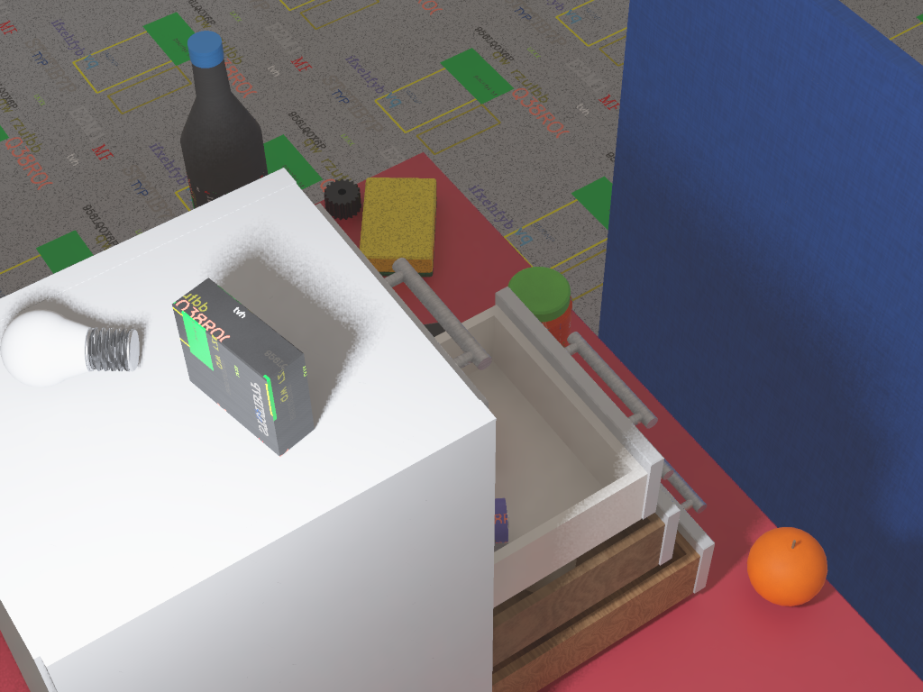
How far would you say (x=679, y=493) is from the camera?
145.5cm

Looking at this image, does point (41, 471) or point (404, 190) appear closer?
point (41, 471)

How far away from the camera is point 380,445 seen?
0.906 meters

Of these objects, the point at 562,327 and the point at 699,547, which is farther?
the point at 562,327

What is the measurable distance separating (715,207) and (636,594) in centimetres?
65.8

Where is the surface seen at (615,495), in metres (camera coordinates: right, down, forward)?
(0.111, 0.107, 1.145)

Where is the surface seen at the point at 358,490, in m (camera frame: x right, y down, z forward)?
(-0.058, 0.081, 0.887)

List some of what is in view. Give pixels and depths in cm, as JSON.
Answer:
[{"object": "sponge", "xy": [399, 223], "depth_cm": 162.6}, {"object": "gear", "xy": [342, 199], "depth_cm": 165.7}]

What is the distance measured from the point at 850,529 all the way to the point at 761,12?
65.7 cm

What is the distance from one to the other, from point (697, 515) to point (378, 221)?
0.452 metres

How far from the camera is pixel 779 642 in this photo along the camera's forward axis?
1.359 meters

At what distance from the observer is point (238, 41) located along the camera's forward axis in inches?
109.70

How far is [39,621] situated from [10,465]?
0.104 metres

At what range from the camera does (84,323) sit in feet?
3.163

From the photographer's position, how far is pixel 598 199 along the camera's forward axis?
8.340ft

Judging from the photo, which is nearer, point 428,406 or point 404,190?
point 428,406

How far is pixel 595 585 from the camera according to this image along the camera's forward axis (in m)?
1.236

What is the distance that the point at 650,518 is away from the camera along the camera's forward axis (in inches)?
48.75
